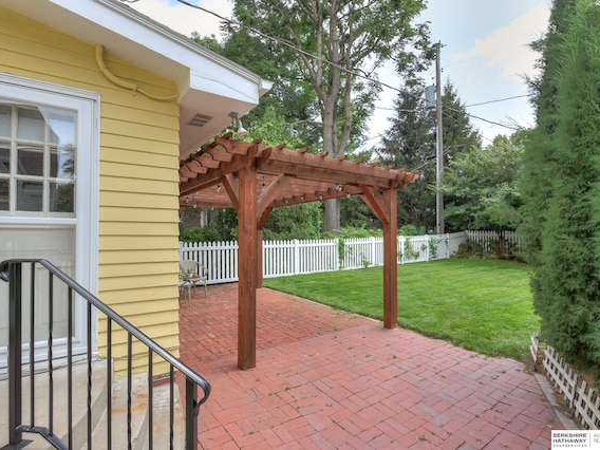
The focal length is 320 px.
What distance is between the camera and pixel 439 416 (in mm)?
2651

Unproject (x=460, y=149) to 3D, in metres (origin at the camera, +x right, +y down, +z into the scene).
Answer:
(10.83, -5.13, 21.89)

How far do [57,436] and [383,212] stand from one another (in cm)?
462

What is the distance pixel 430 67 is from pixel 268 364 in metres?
16.2

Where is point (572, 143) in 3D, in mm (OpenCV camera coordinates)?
(2362, -713, 2840)

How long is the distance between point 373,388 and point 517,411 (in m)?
1.19

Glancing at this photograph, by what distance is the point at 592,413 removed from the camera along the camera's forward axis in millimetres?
2550

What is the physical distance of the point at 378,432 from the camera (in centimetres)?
242

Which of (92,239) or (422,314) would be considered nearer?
(92,239)

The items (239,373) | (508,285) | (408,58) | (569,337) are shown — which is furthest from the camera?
(408,58)

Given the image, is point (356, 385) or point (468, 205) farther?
point (468, 205)

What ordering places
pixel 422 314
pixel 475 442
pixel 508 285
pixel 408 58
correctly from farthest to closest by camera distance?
pixel 408 58 > pixel 508 285 > pixel 422 314 > pixel 475 442

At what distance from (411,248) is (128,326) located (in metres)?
13.2

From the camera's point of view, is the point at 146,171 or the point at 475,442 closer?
the point at 475,442

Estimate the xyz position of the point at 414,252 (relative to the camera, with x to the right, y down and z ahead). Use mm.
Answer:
(4776, 1170, 13433)

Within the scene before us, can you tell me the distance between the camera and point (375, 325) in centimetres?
507

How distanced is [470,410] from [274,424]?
5.53ft

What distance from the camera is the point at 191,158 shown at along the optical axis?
3.97 metres

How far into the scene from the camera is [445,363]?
368 centimetres

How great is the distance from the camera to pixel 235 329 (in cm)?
492

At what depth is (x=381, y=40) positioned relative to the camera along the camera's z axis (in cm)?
1360

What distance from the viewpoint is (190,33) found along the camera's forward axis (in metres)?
14.9

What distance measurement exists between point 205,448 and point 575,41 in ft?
15.1
